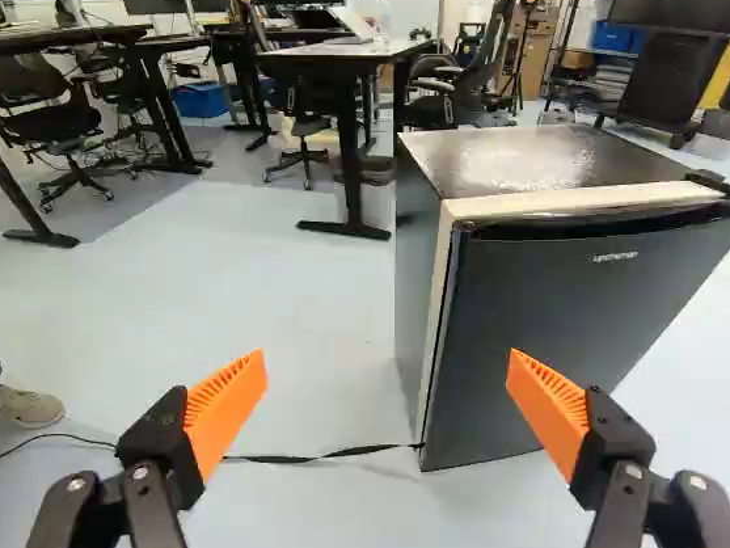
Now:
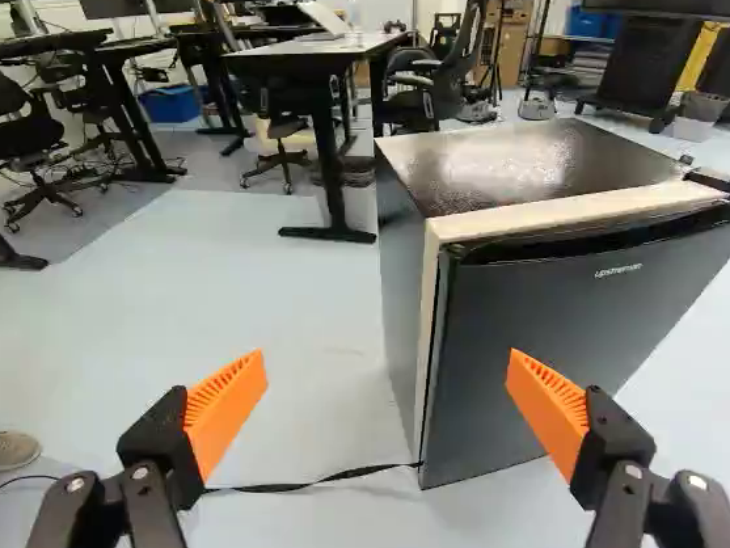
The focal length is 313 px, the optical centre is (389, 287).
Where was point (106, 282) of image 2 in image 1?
[133, 262]
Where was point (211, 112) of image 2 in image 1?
[238, 109]
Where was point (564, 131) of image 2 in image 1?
[576, 134]
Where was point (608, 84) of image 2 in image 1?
[630, 99]
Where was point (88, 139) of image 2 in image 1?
[120, 129]
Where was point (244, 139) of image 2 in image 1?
[268, 136]
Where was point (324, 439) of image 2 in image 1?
[331, 419]
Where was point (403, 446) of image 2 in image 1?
[405, 426]
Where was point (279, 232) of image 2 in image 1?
[298, 225]
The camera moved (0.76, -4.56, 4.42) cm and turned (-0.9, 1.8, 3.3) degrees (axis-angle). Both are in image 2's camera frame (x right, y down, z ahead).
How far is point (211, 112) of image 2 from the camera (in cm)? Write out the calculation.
Match in image 1: (238, 109)
Lens distortion: small
With the camera's turn undone = (238, 109) rotated by (0.9, -1.8, -3.3) degrees = (214, 109)
Disparity in x = 214 − 211 = 3 px, too small to triangulate
Depth ≈ 332.1 cm
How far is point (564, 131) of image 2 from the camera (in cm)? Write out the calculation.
Match in image 1: (576, 134)
Lens distortion: small
With the camera's turn undone = (576, 134) rotated by (0.9, -1.8, -3.3) degrees = (555, 120)
Disparity in y = 120 − 131 = -11 px
Pixels from centre = 120 − 287 = -167 px
Depth = (focal length × move down − pixels from centre × move ahead) / disparity = (313 × (-4.56) − (-167) × 4.42) / (-11) = (-1427.28 − (-738.14)) / (-11) = -689.14 / (-11) = 62.6 cm
